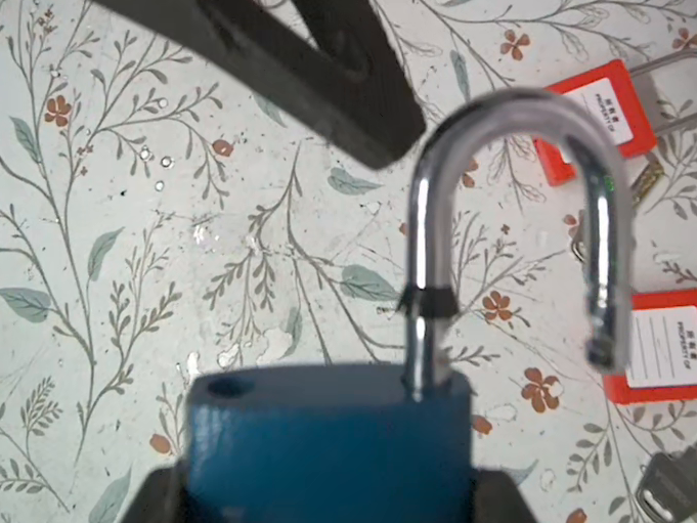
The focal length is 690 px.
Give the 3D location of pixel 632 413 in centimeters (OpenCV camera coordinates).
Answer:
(11.7, 5.5, 30.7)

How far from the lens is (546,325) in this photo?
1.028 ft

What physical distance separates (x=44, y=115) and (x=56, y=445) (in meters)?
0.16

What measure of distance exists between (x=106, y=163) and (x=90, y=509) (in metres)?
0.15

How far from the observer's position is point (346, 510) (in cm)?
9.3

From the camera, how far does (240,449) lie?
0.301ft

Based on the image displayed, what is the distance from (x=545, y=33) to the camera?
0.32 m

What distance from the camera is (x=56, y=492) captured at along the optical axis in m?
0.35

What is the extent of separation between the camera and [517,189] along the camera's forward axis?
0.32 metres

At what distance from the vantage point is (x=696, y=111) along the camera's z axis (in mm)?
304

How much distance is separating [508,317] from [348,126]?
0.727ft

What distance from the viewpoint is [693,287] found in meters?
0.30

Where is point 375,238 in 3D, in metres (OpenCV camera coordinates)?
(0.012, -0.013, 0.327)

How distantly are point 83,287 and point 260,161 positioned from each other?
0.11 meters

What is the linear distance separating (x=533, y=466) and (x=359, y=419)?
9.48 inches

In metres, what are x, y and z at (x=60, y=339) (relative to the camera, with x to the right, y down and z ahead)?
(-0.143, 0.033, 0.353)

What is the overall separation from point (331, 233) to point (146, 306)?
0.319ft

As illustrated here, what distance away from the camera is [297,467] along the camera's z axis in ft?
0.30
